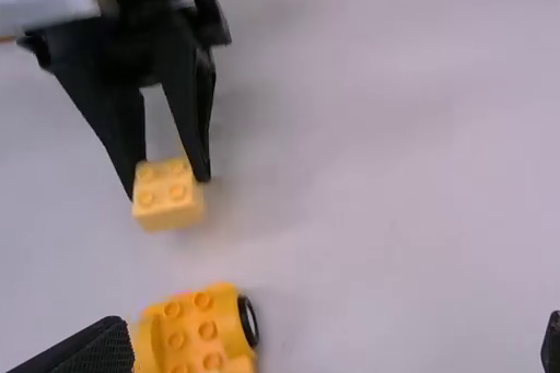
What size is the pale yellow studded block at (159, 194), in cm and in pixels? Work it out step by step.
Actual size ≈ 3.5 cm
Opposite edges: (133, 197), (203, 190)
Size in pixels = sqrt((203 - 133)^2 + (197 - 190)^2) = 70 px
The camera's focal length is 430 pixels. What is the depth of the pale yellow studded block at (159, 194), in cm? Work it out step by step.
Distance = focal length * actual size / size in pixels = 430 * 3.5 / 70 = 21.5 cm
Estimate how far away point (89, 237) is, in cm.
27.5
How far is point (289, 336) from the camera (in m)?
0.234
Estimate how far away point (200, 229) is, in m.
0.272
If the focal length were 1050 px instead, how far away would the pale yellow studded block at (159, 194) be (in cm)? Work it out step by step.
Distance = focal length * actual size / size in pixels = 1050 * 3.5 / 70 = 52.5 cm
